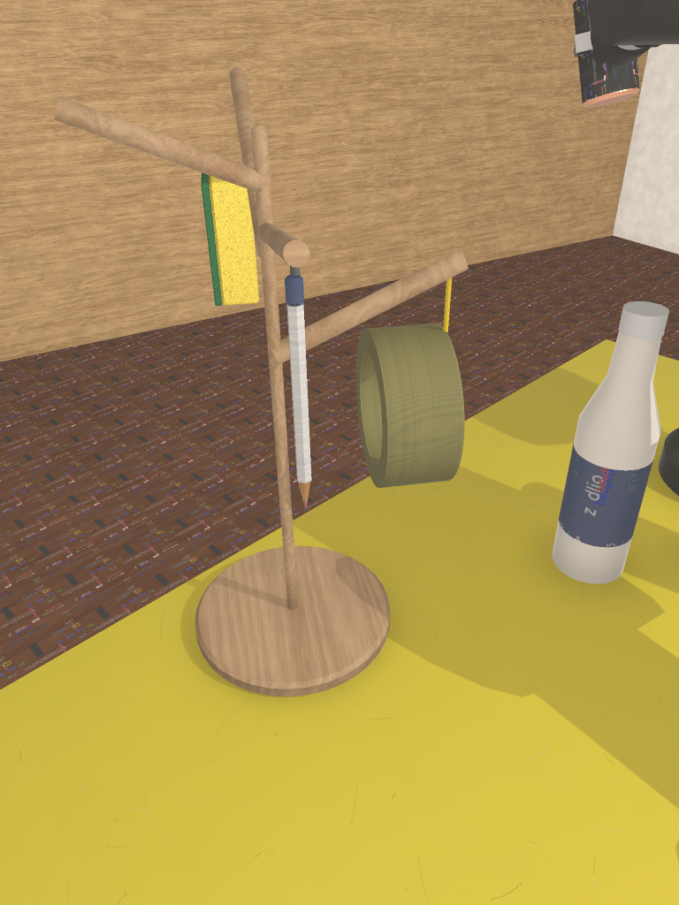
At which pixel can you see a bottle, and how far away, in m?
[613, 454], 0.511 m

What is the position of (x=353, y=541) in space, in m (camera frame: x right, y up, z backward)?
(0.013, -0.082, -0.629)

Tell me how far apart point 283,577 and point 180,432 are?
1.92 m

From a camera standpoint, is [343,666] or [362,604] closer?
[343,666]

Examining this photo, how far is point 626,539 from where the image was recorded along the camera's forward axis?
55.8 centimetres

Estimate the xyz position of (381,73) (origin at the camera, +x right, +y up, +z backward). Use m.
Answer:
(0.196, 1.769, -3.201)

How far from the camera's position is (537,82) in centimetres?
365.3

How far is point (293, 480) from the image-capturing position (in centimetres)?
215.5

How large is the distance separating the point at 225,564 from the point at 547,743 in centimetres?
29.8

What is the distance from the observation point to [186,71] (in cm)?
278.7

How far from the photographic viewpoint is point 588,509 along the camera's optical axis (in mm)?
544

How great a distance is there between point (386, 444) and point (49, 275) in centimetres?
286.3

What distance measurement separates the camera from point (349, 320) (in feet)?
1.36

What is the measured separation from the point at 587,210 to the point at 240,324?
242.2cm

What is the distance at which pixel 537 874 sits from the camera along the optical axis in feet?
1.26

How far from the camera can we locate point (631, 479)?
1.709 ft

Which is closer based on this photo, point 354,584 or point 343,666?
point 343,666

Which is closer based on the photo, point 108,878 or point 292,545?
point 108,878
